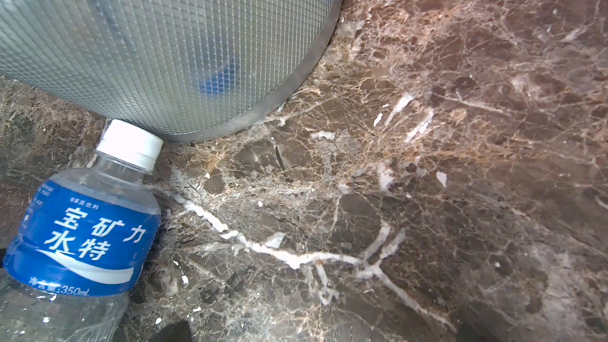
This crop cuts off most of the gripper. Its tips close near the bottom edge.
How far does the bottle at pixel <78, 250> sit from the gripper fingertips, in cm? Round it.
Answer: 13 cm in a straight line.
